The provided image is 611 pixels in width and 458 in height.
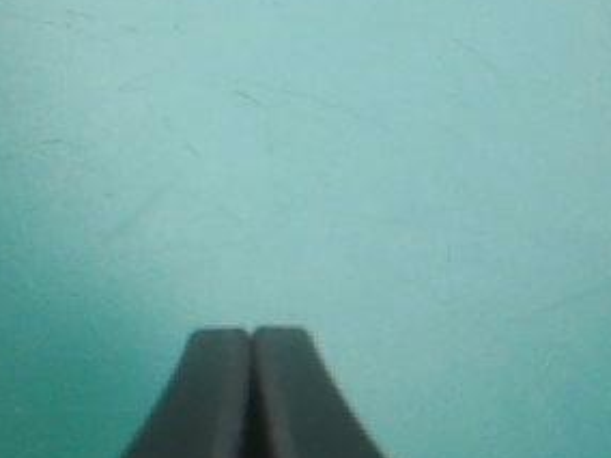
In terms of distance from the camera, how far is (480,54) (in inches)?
14.14

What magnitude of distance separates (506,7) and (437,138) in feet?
0.174

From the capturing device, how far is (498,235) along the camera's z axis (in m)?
0.354

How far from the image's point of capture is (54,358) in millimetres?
325

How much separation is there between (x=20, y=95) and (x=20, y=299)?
64 millimetres

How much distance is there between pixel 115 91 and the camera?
0.335 metres

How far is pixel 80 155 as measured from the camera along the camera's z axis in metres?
0.332

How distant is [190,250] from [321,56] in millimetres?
77

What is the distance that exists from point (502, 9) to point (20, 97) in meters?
0.164

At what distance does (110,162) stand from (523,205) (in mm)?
136

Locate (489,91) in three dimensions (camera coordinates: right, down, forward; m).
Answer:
(0.062, -0.046, 0.358)

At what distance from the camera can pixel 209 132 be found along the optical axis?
34.0 cm

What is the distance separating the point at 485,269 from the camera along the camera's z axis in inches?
13.86

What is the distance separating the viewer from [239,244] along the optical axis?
33.8 cm

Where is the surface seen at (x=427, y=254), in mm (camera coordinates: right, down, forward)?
(39, 8, 349)

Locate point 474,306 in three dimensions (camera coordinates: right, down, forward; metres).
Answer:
(0.054, 0.024, 0.350)

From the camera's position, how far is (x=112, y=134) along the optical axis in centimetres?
33.4

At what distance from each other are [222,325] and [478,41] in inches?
5.05
